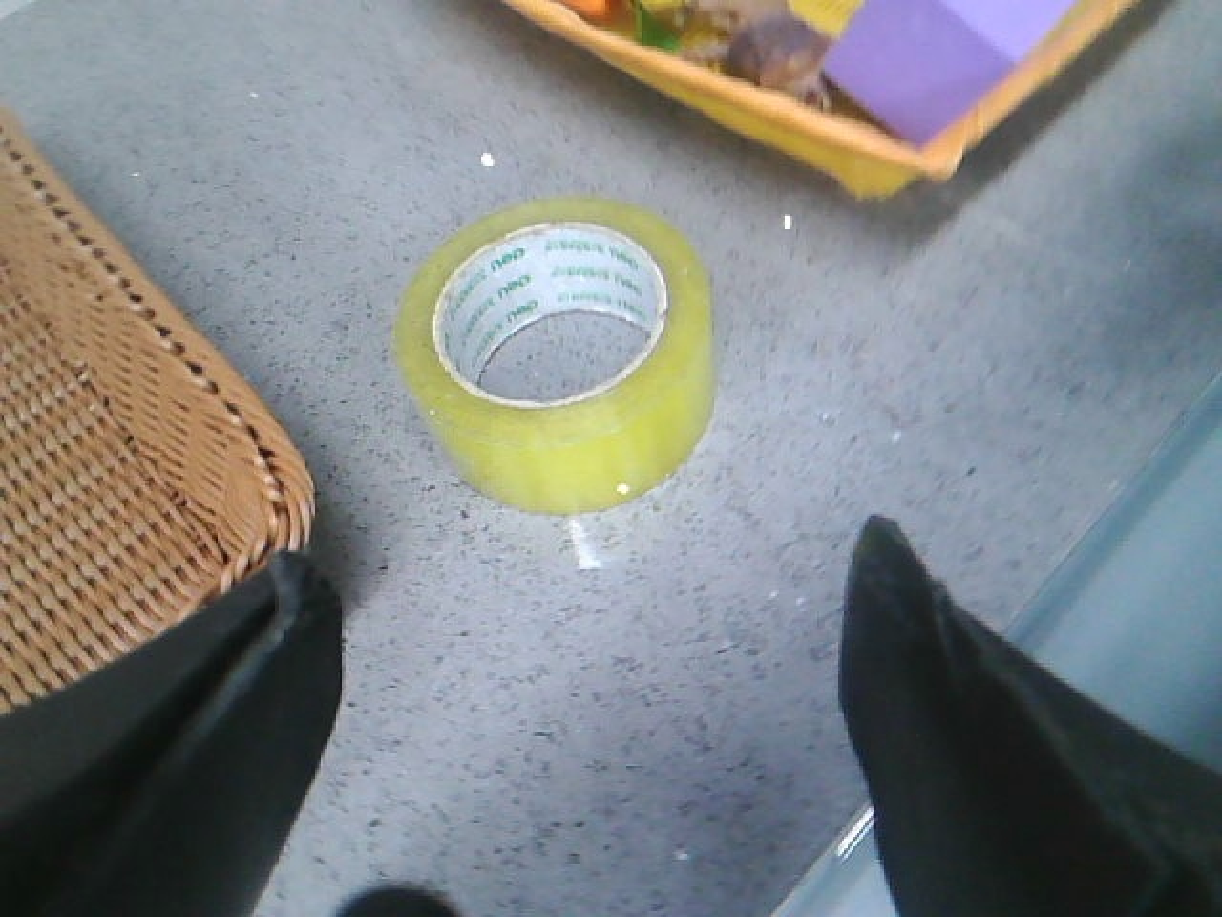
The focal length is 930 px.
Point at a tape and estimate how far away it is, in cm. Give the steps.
Position in the image: (541, 258)
Opposite edges: (498, 212), (639, 494)
Size in the image = sqrt((639 - 498)**2 + (494 - 212)**2) = 315 px
Real size ~ 11.8 cm
Distance from the camera = focal length * real size / size in the image = 930 * 11.8 / 315 = 34.8 cm
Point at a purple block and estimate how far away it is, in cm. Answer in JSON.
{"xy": [919, 62], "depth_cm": 35.9}
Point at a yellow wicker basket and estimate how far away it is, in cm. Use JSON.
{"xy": [155, 482], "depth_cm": 34.6}
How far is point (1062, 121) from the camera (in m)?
0.402
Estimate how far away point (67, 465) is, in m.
0.353
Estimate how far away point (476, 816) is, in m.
0.280
